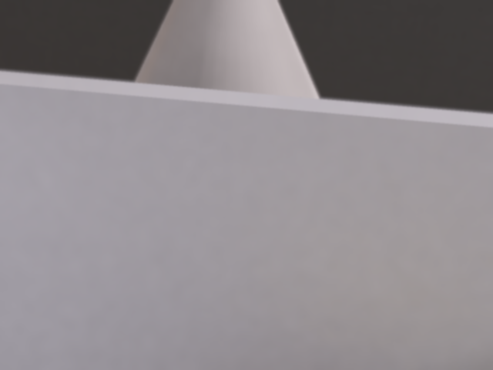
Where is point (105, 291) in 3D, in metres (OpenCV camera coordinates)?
(-0.054, 0.041, 0.417)

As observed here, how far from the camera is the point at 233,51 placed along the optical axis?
382mm

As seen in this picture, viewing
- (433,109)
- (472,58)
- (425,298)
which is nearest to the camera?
(433,109)

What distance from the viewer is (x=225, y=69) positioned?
38.3 centimetres

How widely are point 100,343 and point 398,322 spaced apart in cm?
11.9

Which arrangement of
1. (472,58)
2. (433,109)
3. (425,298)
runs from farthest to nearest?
(472,58) > (425,298) > (433,109)

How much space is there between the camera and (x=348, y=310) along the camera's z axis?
0.408 m

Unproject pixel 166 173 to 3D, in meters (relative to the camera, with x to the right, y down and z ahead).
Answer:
(-0.028, -0.004, 0.380)

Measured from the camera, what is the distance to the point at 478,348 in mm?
411

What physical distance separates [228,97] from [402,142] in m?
0.060

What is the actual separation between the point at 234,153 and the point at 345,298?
0.075 meters

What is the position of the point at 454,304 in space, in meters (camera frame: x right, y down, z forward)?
(0.077, 0.044, 0.400)

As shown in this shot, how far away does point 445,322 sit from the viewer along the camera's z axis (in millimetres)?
405

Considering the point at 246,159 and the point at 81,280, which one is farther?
the point at 81,280

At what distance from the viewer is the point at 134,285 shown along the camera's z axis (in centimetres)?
41.3

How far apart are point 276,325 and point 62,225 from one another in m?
0.090

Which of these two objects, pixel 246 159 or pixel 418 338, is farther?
pixel 418 338

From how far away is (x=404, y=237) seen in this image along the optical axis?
0.384 m

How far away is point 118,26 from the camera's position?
75.4 cm

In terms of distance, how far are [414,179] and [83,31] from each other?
44.6 cm

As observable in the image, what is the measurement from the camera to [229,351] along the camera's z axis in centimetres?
42.8
